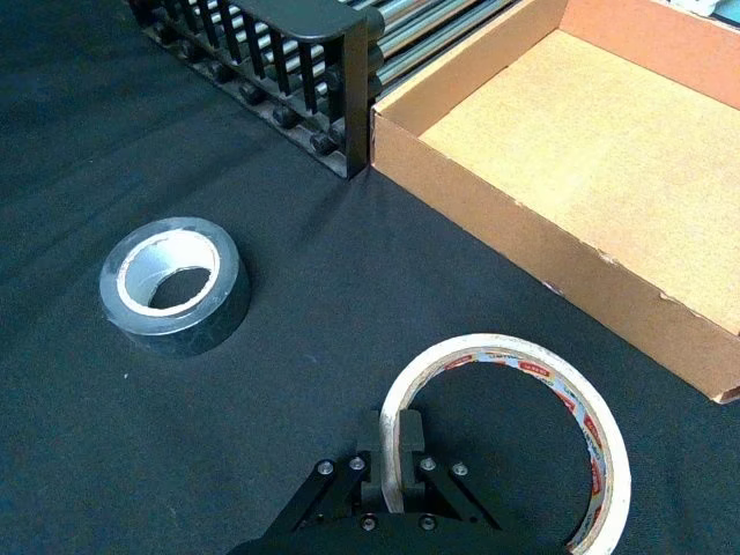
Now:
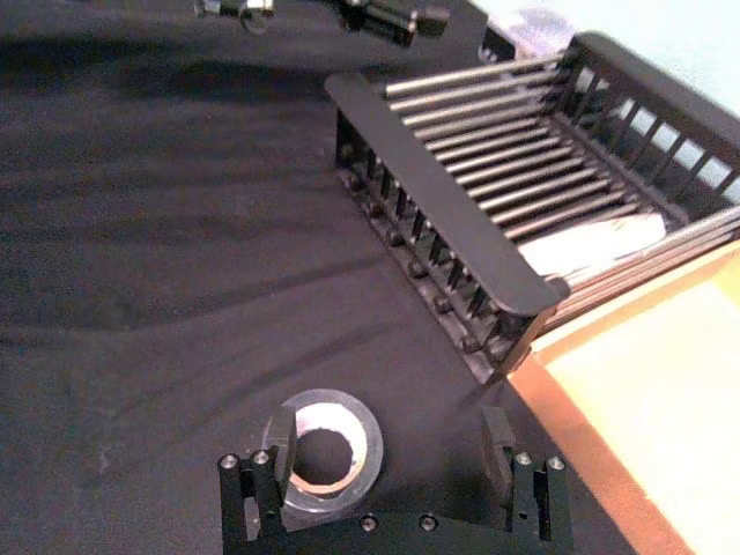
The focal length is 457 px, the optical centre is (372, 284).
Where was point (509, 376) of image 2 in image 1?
[373, 163]
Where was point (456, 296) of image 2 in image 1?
[294, 100]
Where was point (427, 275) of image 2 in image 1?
[263, 96]
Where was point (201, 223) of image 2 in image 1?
out of view
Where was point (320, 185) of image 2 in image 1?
[129, 49]
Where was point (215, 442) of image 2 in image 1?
[59, 316]
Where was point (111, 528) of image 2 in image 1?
out of view
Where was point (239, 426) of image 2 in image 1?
[84, 293]
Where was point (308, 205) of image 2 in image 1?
[118, 71]
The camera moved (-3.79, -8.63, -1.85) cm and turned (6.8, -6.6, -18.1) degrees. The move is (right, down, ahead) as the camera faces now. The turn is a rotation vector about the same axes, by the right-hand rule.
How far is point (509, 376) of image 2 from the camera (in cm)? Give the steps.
Match in image 1: (373, 163)
Lens distortion: small
Without the rotation = (373, 163) rotated by (-6.8, 6.6, 18.1) degrees = (453, 232)
Shift in y = 232 − 376 = -144 px
Pixels from centre = 232 − 284 = -52 px
Depth = (focal length × move down − pixels from centre × move ahead) / shift = (457 × (-8.63) − (-52) × (-1.85)) / (-144) = (-3943.91 − 96.2) / (-144) = -4040.11 / (-144) = 28.1 cm
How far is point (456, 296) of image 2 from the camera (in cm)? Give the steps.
Match in image 1: (294, 100)
Lens distortion: small
Without the rotation = (294, 100) rotated by (-6.8, 6.6, 18.1) degrees = (398, 154)
Shift in y = 154 − 296 = -142 px
Pixels from centre = 154 − 284 = -130 px
Depth = (focal length × move down − pixels from centre × move ahead) / shift = (457 × (-8.63) − (-130) × (-1.85)) / (-142) = (-3943.91 − 240.5) / (-142) = -4184.41 / (-142) = 29.5 cm
